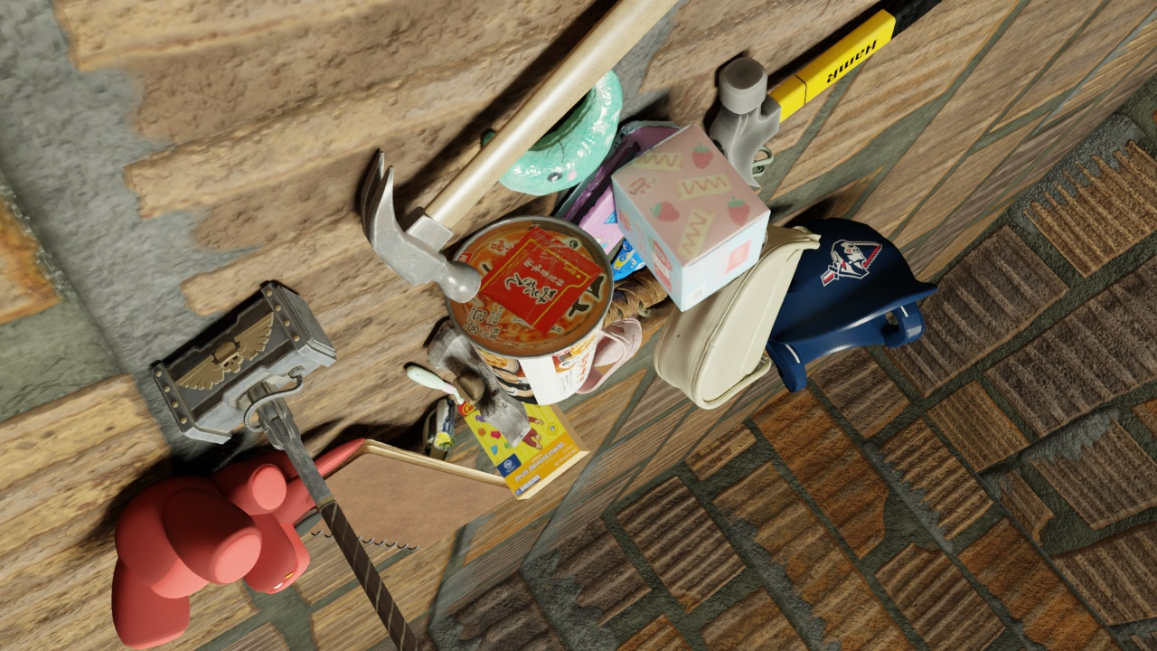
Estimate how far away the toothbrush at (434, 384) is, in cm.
82.2
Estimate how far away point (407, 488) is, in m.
0.875
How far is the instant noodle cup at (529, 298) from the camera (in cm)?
65.4
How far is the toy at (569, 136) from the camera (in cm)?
56.3
